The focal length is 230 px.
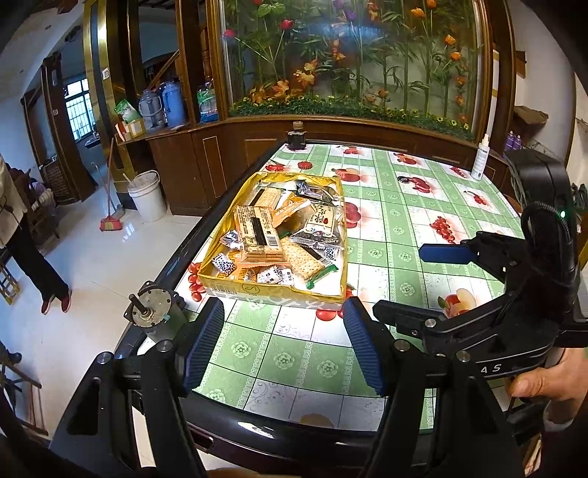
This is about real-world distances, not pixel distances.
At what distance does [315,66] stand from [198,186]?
1174 millimetres

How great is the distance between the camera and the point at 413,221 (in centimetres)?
39.7

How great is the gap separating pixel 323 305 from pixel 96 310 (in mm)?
1590

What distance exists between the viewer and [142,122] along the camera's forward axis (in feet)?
4.60

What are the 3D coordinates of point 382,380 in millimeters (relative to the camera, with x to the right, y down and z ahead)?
(35, 49, 64)

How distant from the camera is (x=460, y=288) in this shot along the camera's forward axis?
0.27m

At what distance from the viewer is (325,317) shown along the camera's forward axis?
0.27m

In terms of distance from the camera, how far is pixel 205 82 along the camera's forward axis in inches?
50.05

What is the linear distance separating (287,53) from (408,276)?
4.677 feet

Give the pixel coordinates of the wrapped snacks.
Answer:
[283,235]

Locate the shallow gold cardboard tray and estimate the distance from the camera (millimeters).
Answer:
[272,292], 264 millimeters

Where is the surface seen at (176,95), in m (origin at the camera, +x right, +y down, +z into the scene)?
(-0.762, -1.049, 1.243)

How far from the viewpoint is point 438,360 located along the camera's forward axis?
6.7 cm

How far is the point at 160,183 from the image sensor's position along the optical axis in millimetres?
1727

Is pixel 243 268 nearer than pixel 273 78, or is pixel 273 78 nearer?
pixel 243 268

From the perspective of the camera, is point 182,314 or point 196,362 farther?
point 182,314

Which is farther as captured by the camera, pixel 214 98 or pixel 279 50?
pixel 214 98

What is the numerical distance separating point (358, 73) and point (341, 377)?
150.4cm

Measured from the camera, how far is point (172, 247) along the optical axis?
1519 mm
